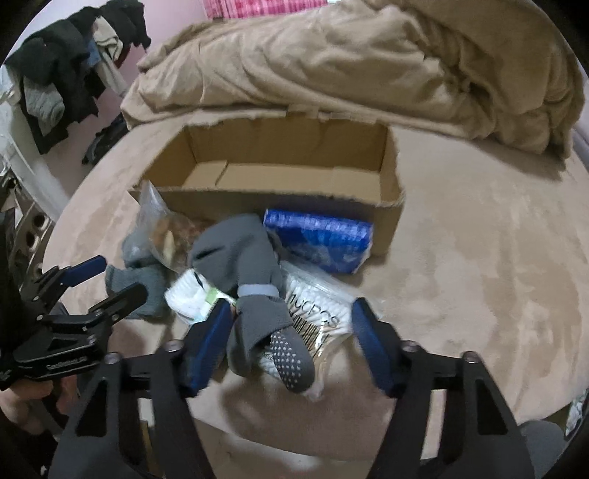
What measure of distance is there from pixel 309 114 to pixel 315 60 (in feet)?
0.594

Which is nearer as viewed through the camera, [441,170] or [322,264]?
[322,264]

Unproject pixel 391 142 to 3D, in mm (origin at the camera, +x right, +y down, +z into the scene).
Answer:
(93, -93, 183)

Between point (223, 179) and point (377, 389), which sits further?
point (223, 179)

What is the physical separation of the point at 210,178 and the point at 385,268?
230mm

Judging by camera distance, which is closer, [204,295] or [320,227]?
[320,227]

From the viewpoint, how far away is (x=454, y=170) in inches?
9.66

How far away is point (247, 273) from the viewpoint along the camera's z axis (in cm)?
14.3

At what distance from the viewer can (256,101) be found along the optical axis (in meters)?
0.385

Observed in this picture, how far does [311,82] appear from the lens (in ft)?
1.037

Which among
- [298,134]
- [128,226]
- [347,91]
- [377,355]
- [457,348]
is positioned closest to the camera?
[377,355]

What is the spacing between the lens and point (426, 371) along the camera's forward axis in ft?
0.191

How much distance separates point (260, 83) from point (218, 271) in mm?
373

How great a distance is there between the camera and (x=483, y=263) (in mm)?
167

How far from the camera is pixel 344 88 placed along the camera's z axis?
303 mm

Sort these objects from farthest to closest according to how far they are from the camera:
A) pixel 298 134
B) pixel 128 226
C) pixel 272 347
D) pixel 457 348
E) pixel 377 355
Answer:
pixel 128 226, pixel 298 134, pixel 457 348, pixel 272 347, pixel 377 355

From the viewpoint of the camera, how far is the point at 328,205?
14.5 centimetres

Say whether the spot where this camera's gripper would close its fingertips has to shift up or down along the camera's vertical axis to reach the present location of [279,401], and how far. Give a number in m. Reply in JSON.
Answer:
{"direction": "down", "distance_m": 0.088}

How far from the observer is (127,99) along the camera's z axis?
1.547 feet

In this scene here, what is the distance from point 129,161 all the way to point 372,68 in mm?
497

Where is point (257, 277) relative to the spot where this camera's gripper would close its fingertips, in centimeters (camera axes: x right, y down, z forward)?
(-2.3, -1.4, 1.4)

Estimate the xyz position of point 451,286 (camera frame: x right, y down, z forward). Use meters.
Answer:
(0.144, 0.040, 0.163)

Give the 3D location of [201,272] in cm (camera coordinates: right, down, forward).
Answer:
(-6.3, 2.1, 15.1)

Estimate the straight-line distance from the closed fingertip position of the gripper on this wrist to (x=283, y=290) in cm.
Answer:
2.9

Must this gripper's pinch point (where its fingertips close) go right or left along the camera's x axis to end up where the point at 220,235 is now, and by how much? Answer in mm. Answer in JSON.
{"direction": "left", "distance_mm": 50}

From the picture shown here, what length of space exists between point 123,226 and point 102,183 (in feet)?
0.723

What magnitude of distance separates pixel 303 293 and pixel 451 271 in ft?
0.463
